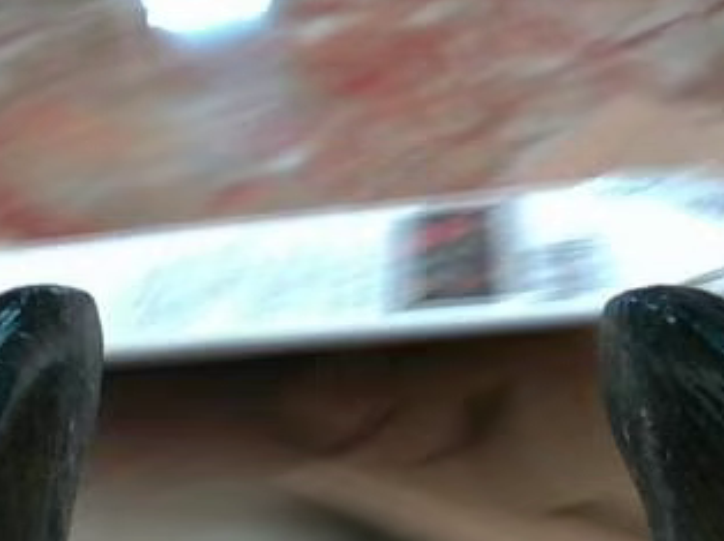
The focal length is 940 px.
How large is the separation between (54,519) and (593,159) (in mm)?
315

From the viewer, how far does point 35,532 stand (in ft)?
0.25

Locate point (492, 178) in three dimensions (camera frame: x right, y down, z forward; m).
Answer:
(0.051, -0.037, 0.381)

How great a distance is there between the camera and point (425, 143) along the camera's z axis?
1.381ft

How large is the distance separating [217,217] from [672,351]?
31.1 cm

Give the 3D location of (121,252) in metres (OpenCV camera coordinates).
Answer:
(-0.075, -0.006, 0.288)

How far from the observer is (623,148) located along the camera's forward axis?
37.2 cm

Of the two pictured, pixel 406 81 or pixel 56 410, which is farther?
pixel 406 81

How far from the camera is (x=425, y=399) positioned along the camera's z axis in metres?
0.25

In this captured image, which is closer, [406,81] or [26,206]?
[26,206]

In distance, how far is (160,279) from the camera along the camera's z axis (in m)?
0.27

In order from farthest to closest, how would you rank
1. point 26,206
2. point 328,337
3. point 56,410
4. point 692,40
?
point 692,40 → point 26,206 → point 328,337 → point 56,410

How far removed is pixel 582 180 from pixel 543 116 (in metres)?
0.08

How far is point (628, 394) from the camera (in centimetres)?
9.7

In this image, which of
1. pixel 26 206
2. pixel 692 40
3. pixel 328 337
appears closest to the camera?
pixel 328 337

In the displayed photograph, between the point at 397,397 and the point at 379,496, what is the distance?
1.60 inches

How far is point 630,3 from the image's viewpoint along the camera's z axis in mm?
564

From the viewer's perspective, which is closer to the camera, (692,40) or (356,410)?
(356,410)

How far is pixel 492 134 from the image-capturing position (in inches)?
16.48

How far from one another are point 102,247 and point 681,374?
0.24 meters

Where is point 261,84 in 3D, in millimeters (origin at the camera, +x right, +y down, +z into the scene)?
(-57, -106, 528)

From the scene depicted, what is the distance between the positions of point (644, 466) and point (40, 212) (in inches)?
14.36

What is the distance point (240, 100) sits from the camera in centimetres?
50.8
